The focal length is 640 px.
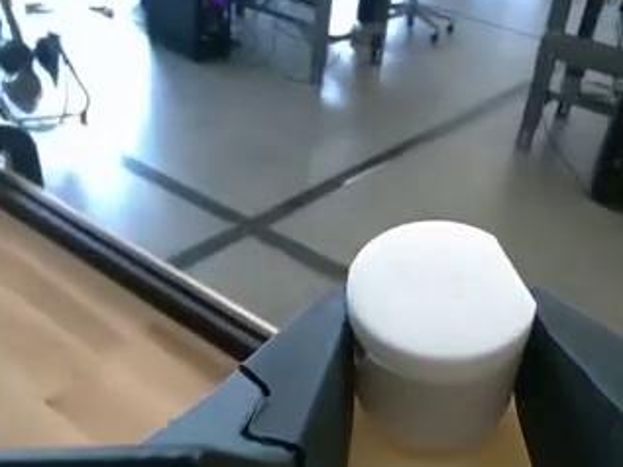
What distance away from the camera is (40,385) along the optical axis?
1.306 feet

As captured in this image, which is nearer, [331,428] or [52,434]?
[331,428]

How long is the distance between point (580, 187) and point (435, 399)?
2.742m

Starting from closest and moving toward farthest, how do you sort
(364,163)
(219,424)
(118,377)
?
(219,424) → (118,377) → (364,163)

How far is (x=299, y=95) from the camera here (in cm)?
319.7

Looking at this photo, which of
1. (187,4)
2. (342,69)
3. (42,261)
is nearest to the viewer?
(42,261)

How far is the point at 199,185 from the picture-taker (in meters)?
2.339

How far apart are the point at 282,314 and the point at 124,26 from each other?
2.739 metres

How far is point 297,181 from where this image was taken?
7.982ft

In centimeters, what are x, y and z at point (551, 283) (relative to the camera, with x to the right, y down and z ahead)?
(77.6, 16.2, 199.3)

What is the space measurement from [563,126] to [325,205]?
1561 mm

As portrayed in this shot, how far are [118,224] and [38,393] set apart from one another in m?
1.755

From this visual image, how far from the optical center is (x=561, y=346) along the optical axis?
81mm

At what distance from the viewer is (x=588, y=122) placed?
3.203 meters

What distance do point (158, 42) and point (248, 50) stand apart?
0.488 meters

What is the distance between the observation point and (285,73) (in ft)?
11.244

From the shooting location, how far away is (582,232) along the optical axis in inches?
89.32

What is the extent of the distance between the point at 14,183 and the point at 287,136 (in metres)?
2.242

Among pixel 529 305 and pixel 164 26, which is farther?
pixel 164 26

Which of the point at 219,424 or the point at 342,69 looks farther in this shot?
the point at 342,69

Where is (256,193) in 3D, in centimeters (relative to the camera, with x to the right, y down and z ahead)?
(-19.1, -14.7, 233.5)

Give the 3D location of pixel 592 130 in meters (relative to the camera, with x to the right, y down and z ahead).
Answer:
(1.441, -0.528, 3.107)

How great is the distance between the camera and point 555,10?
255.7 centimetres
